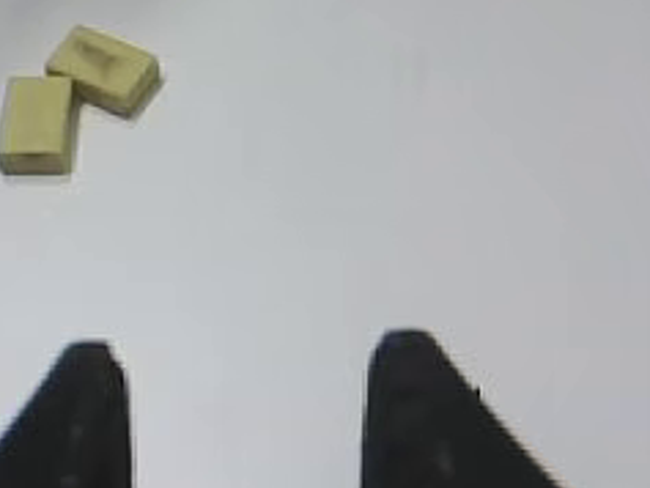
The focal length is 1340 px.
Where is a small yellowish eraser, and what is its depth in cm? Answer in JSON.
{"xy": [113, 78], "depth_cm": 41.0}
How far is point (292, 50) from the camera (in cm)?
42.7
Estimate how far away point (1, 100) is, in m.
0.420
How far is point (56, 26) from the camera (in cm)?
43.9
